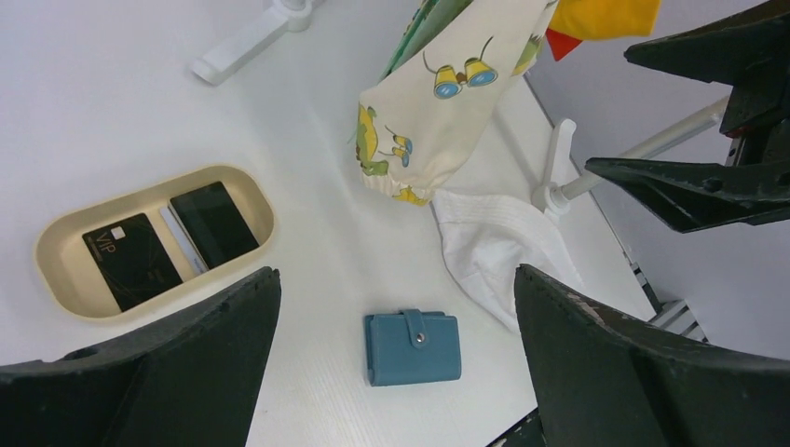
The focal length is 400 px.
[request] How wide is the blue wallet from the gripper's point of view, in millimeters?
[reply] 76
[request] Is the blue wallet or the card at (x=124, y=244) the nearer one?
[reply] card
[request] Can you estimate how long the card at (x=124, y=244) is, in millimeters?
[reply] 79
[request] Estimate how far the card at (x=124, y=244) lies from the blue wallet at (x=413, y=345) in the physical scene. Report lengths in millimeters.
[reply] 301
